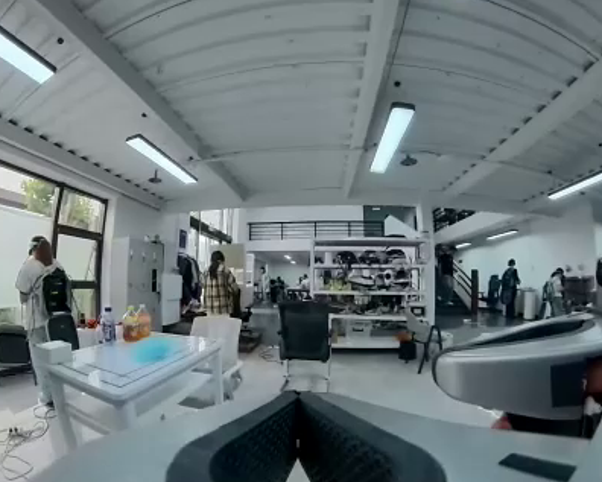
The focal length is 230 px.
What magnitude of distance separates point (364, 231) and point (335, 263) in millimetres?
1977

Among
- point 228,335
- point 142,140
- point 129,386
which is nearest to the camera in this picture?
point 129,386

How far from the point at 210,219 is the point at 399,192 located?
444.4cm

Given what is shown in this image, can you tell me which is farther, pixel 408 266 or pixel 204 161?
pixel 408 266

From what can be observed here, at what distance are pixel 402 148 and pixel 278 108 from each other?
1651mm

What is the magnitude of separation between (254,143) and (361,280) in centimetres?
254.4

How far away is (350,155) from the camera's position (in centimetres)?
294.4

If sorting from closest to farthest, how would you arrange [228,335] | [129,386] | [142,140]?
[129,386] < [228,335] < [142,140]

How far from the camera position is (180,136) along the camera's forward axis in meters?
2.30

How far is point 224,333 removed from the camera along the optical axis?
1.66 metres

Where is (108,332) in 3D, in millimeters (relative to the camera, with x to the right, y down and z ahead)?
(-1025, 449, 936)

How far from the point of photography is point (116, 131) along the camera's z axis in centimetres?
225.0

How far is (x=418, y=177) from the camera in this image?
3.69 meters

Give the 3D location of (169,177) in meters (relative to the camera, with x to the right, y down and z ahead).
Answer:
(-2.232, -1.155, 3.642)

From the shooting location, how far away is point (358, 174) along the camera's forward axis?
375.3 cm

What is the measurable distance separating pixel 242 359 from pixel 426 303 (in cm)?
309.8

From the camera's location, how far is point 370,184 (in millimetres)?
4128

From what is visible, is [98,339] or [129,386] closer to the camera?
[129,386]

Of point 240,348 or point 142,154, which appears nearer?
point 142,154

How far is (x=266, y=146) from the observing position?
2.97 metres

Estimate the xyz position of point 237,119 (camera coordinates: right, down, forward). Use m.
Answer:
(-0.678, -1.359, 2.408)

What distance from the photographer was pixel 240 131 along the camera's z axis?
2.63 meters

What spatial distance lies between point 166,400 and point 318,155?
3.22 m
